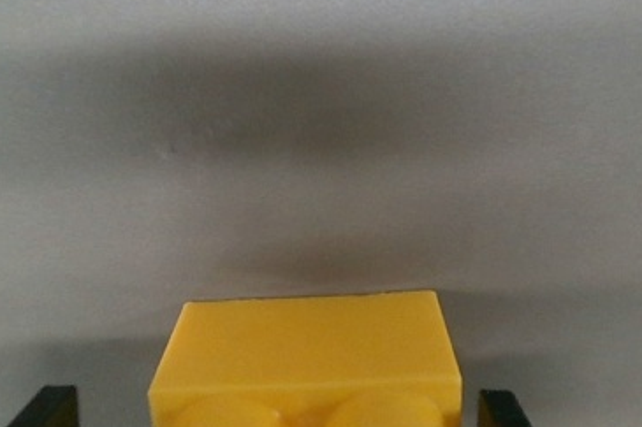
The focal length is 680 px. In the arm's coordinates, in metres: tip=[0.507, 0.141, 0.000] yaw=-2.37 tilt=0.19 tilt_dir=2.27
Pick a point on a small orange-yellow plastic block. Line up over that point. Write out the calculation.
Small orange-yellow plastic block: pixel (321, 403)
Going straight down, the gripper lands at: (281, 405)
Gap right in the image ≈ 0.010 m
Gap up in the image ≈ 0.019 m
Image right, in the arm's axes = (cos(yaw), sin(yaw)) = (cos(-2.37), sin(-2.37)) = (-0.717, -0.697)
Image up, in the arm's axes = (-sin(yaw), cos(yaw)) = (0.697, -0.717)
Move = gap right × image right + gap up × image up = 0.010 × (-0.717, -0.697) + 0.019 × (0.697, -0.717) = (0.006, -0.021) m
Target = tip + move = (0.507, 0.141) + (0.006, -0.021) = (0.513, 0.120) m
Length of the move = √(0.006² + (-0.021)²) = 0.022 m
Already lined up (within 0.02 m)? 0.022 ≥ 0.02, so no
